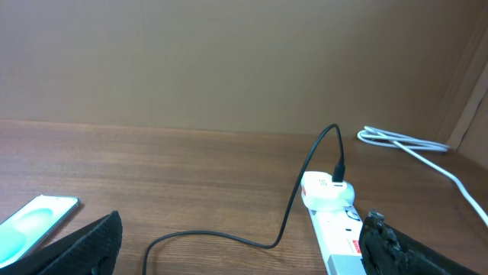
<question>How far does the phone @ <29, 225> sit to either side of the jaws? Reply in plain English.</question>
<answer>In the left-right direction, the phone @ <29, 225> is displaced from the claw by 0.273 m to the left.</answer>
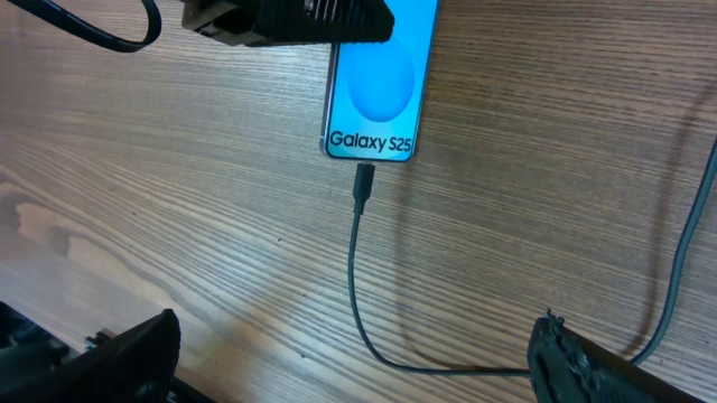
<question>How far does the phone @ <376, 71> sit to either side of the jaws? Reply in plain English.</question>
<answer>In the left-right direction, the phone @ <376, 71> is displaced from the claw by 0.014 m to the right.</answer>
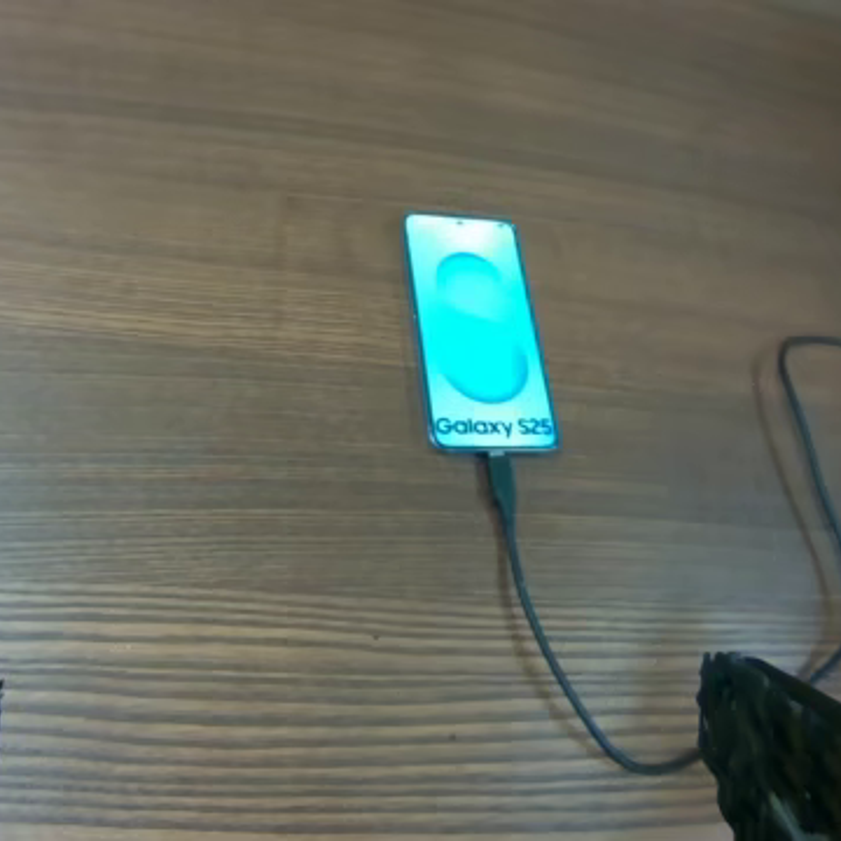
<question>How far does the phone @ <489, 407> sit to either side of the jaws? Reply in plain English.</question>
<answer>In the left-right direction, the phone @ <489, 407> is displaced from the claw by 0.065 m to the right.</answer>
